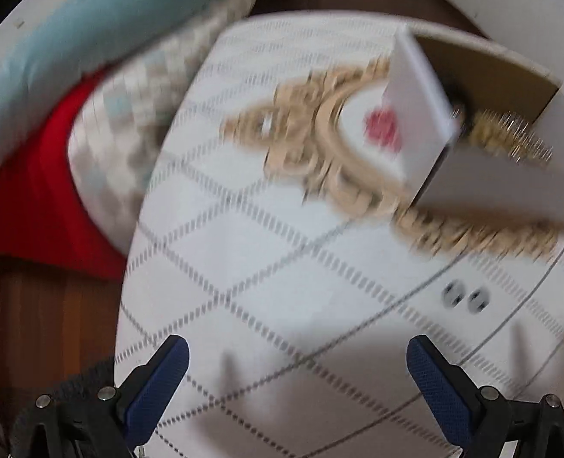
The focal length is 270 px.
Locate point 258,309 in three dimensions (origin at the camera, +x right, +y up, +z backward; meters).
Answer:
(-0.014, -0.048, -0.154)

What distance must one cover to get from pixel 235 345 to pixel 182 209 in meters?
0.105

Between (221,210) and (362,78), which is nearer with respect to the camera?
(221,210)

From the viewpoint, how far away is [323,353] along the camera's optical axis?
13.9cm

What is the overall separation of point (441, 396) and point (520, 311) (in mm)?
125

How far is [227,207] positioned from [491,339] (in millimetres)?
203

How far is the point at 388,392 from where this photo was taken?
0.404ft

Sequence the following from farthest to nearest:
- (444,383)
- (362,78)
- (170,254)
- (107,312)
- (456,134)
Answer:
1. (107,312)
2. (362,78)
3. (170,254)
4. (456,134)
5. (444,383)

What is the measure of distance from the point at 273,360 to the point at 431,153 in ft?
0.478

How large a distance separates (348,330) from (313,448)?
79mm

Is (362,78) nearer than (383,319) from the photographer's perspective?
No

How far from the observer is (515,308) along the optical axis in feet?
0.404

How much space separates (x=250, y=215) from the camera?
17.7 cm

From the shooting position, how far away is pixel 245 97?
22.3 cm

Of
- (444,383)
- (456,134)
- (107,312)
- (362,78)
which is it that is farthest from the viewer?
(107,312)

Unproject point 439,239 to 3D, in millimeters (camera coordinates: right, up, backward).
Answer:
(103, -4, -151)

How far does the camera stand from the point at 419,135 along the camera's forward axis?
0.436 feet

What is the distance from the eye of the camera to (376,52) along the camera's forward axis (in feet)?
0.752

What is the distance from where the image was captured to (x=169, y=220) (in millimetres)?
187

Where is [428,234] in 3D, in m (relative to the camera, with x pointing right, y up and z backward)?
(0.095, -0.002, -0.153)

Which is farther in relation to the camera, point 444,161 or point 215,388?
point 215,388

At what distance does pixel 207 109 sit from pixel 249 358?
0.214m

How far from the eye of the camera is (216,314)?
0.157m
